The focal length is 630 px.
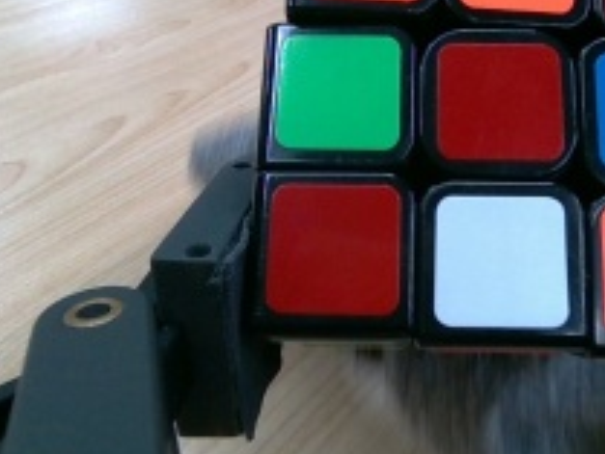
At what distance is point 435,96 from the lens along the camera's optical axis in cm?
8.1

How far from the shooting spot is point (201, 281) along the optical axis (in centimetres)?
7.7

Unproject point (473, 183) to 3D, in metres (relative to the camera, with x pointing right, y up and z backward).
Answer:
(0.022, 0.006, -0.080)

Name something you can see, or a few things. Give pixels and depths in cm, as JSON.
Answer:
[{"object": "glossy puzzle cube", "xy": [502, 117], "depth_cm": 8.0}]

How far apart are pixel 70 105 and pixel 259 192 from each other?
0.255 meters

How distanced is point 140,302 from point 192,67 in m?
0.292

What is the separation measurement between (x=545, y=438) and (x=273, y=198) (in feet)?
0.501

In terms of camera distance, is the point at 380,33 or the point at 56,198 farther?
the point at 56,198

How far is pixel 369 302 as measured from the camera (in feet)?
0.266

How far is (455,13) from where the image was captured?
8.2 centimetres

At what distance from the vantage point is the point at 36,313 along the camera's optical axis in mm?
224

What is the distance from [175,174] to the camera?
0.283 metres

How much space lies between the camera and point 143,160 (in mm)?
288

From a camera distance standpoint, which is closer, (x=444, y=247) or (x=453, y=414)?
(x=444, y=247)

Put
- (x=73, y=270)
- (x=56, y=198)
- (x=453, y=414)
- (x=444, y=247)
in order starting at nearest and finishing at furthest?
1. (x=444, y=247)
2. (x=453, y=414)
3. (x=73, y=270)
4. (x=56, y=198)

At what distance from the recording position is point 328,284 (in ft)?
0.269

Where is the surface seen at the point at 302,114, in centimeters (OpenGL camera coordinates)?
(0.0, 1.5, -8.4)

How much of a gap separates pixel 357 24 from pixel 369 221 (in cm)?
2.7
